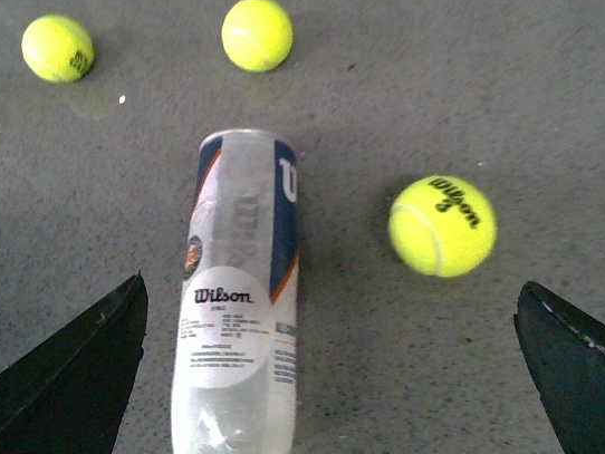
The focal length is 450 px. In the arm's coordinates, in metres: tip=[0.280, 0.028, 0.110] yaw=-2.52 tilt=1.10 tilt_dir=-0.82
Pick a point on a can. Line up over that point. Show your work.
Can: at (237, 288)
Where the gripper would land: (375, 406)
Gap right in the image ≈ -0.071 m
Gap up in the image ≈ 0.056 m
Image right, in the arm's axes = (cos(yaw), sin(yaw)) = (cos(-2.52), sin(-2.52)) = (-0.813, -0.582)
Image up, in the arm's axes = (-sin(yaw), cos(yaw)) = (0.582, -0.813)
Move = gap right · image right + gap up · image up = -0.071 · (-0.813, -0.582) + 0.056 · (0.582, -0.813) = (0.090, -0.004) m
Goal = tip + move = (0.280, 0.028) + (0.090, -0.004) = (0.370, 0.024) m
Distance to move = √(0.090² + (-0.004)²) = 0.090 m
Lined up before moving (within 0.02 m)? 0.090 ≥ 0.02, so no
